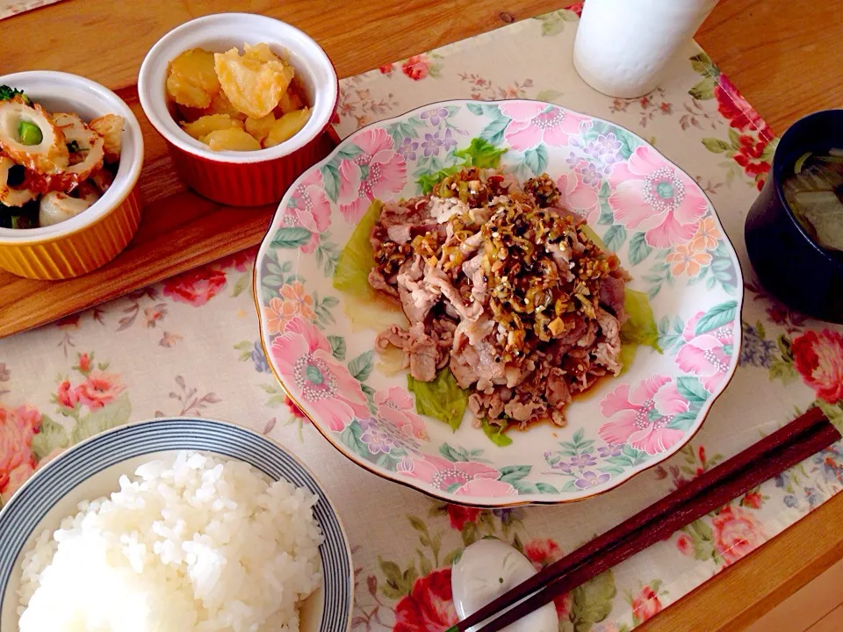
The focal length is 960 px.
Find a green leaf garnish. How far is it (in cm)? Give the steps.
Position in the image: (358, 256)
Opposite edges: (349, 293), (372, 200)
Span in the image = sqrt((372 - 349)^2 + (293 - 200)^2) = 96 px
Actual span: about 4.7 cm
Depth = focal length * actual span / span in the image = 960 * 4.7 / 96 = 47.0 cm
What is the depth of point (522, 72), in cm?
56.1
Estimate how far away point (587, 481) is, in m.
0.406
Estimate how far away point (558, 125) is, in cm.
49.7
